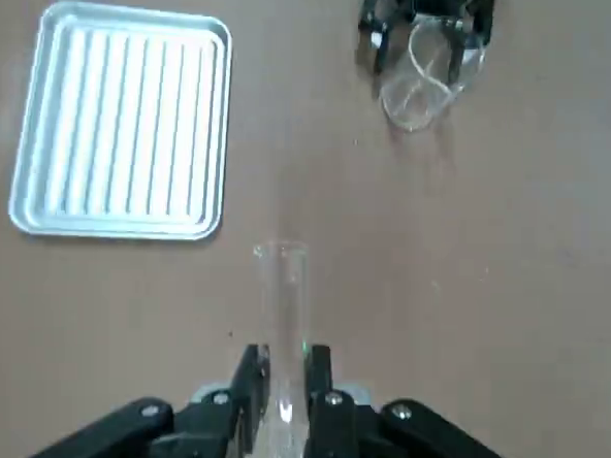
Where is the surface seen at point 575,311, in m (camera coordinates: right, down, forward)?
(0.312, 0.095, 0.454)

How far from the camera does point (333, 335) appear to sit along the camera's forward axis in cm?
41.1

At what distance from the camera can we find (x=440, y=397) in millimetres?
411

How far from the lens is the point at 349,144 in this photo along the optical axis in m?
0.463

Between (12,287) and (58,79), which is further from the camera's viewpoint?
(58,79)

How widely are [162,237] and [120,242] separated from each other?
0.043m

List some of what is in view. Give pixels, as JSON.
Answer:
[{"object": "slim clear glass test tube", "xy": [280, 294]}]

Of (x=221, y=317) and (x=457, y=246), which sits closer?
(x=221, y=317)

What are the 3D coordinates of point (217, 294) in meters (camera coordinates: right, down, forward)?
(-0.089, 0.066, 0.404)

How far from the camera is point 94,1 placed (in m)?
0.456

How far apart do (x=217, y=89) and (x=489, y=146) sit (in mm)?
331

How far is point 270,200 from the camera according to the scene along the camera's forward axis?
43.5cm

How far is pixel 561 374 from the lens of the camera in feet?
1.425

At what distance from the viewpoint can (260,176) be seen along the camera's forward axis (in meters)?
0.440

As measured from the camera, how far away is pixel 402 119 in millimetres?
480

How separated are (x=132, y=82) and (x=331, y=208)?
0.847 feet

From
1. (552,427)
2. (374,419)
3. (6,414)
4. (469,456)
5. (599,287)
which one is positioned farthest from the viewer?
(599,287)

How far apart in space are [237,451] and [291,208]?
34.1 centimetres
